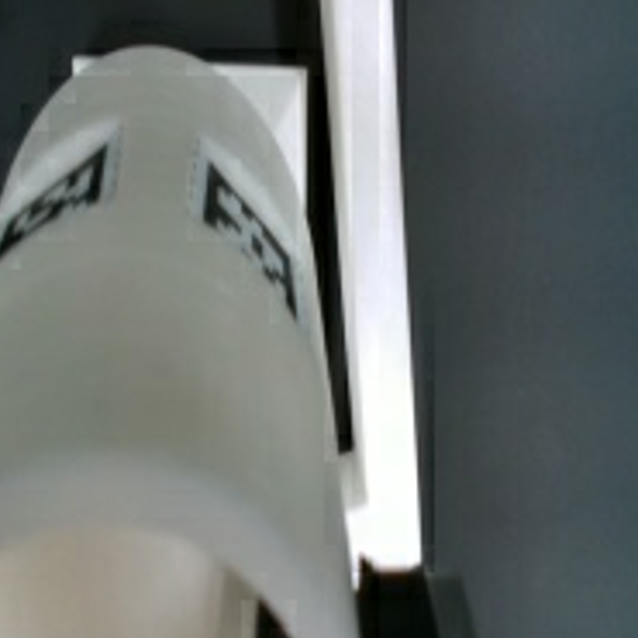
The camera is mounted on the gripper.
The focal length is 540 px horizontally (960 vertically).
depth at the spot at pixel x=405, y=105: 22 cm
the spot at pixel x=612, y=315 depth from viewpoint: 25 cm
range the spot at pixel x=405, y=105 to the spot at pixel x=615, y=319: 11 cm
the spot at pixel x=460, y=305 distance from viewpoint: 24 cm
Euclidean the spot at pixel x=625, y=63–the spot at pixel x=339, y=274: 13 cm
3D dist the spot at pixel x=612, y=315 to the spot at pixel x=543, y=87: 7 cm
